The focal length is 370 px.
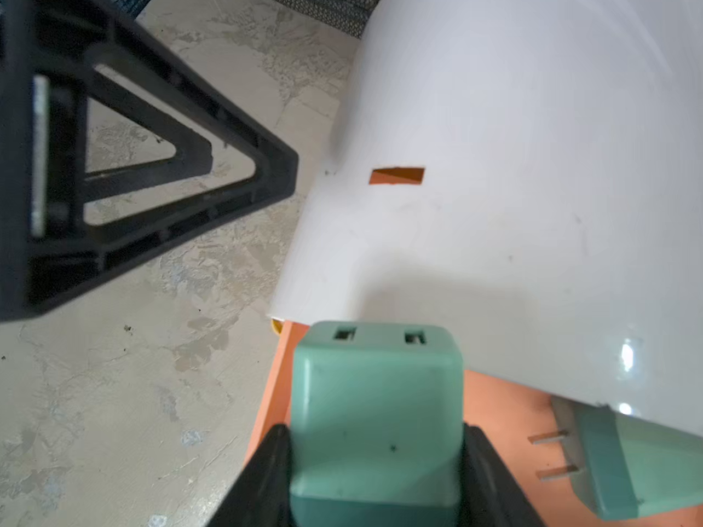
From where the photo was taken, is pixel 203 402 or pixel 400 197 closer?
pixel 400 197

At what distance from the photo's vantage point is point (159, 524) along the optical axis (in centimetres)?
35.6

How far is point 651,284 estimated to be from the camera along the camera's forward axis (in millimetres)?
104

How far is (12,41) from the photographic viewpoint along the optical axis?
0.070 metres

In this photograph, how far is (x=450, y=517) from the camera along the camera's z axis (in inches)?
3.30

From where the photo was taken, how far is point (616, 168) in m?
0.115

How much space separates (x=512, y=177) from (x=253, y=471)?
10.7 cm

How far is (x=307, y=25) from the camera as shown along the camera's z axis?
45.7cm

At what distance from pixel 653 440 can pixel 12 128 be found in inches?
8.18

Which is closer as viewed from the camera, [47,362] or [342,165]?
[342,165]

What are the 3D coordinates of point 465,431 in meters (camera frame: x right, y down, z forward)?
(0.028, 0.038, 0.091)

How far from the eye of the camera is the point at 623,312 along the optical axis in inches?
4.03

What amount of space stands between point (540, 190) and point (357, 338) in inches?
3.00

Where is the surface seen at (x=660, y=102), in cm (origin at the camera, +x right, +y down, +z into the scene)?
(10.8, -5.3, 11.9)

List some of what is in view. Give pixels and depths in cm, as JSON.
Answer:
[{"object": "mint-green plug adapter", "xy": [376, 374], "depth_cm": 8.3}]

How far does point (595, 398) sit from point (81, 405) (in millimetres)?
451

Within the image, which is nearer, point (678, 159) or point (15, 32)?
point (15, 32)

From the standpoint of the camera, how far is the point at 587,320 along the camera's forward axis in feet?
0.336
